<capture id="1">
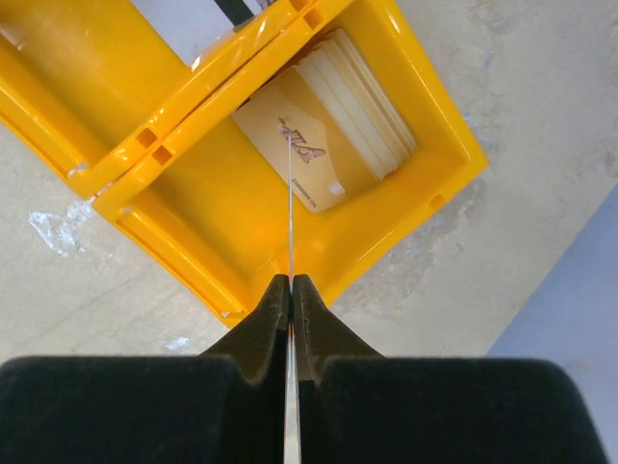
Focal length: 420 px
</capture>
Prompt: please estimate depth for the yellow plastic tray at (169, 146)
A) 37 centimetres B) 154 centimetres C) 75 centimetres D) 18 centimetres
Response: D

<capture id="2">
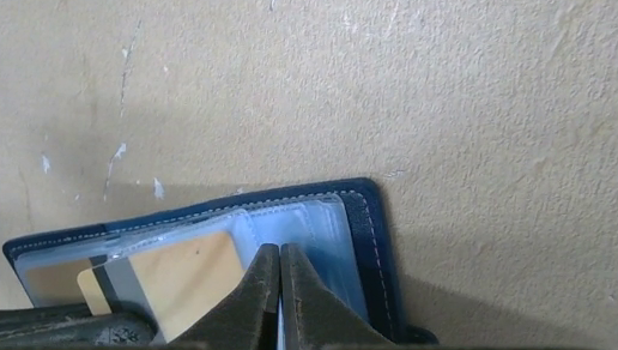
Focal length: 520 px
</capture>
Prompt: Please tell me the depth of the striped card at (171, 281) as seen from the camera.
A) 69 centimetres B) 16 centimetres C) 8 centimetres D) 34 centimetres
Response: B

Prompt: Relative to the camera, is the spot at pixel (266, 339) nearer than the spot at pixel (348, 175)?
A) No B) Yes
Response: B

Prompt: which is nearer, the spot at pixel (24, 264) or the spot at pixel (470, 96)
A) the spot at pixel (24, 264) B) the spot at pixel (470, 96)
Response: B

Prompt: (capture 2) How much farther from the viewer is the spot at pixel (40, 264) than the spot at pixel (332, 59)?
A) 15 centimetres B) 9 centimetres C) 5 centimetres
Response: C

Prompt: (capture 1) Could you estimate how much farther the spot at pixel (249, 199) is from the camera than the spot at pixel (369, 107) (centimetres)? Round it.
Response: 4 centimetres

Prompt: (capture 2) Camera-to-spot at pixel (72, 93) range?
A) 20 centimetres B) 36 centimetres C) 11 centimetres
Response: A

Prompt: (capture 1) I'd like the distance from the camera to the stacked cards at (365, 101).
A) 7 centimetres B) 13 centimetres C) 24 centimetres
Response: C

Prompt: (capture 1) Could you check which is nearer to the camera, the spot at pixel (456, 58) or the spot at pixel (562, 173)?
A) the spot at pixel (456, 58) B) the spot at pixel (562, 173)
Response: A

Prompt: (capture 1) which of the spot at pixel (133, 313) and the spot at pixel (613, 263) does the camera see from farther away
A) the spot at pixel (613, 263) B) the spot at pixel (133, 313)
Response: A

